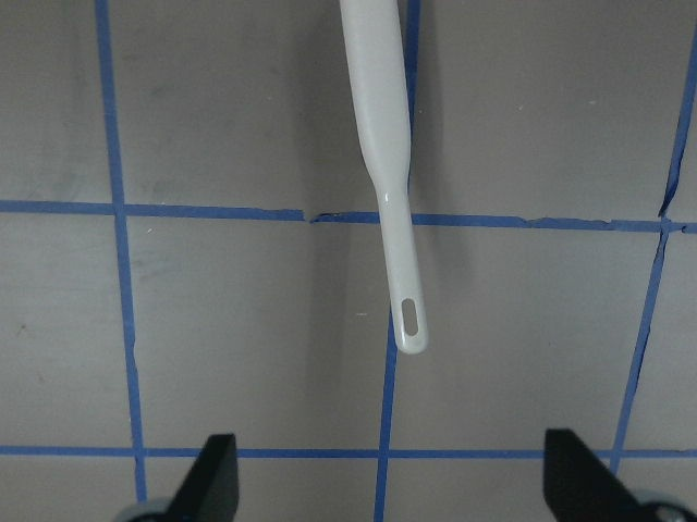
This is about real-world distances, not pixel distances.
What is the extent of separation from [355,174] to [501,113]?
0.131 metres

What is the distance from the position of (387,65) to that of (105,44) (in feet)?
0.721

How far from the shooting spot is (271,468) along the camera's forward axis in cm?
50.0

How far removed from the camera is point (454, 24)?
396 mm

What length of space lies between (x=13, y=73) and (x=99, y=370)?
0.260m

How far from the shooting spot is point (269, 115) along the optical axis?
40.8cm

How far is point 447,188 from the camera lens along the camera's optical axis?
0.431 m

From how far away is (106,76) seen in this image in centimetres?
39.3

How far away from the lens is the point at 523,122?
419 mm

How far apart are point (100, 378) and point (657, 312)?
524mm

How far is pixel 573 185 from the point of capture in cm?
43.7

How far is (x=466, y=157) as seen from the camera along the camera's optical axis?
0.425m

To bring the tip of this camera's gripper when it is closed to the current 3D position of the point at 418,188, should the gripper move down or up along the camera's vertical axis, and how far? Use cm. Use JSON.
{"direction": "up", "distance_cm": 11.9}

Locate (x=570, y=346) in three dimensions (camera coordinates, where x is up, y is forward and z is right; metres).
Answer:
(-0.085, 0.479, 0.205)

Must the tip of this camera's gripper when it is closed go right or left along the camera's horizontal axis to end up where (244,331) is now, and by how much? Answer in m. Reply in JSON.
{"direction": "left", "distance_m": 0.111}

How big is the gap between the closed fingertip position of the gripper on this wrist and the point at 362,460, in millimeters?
372

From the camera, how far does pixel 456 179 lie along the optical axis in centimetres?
43.0

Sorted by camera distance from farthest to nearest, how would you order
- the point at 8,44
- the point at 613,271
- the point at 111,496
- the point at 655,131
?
1. the point at 111,496
2. the point at 613,271
3. the point at 655,131
4. the point at 8,44

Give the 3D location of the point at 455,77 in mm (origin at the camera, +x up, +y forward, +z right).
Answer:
(146, 407, 81)

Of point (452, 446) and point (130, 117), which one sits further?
point (452, 446)

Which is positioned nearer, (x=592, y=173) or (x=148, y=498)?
(x=592, y=173)

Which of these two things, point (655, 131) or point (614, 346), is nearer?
point (655, 131)

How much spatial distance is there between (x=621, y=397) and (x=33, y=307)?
0.559 metres

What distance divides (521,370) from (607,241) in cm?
14.3

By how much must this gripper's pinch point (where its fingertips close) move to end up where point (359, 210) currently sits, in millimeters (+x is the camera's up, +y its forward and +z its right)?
(101, 274, -7)

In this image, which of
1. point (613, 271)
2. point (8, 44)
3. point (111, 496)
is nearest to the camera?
point (8, 44)

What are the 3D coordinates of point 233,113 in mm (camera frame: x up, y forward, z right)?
(116, 406, -98)
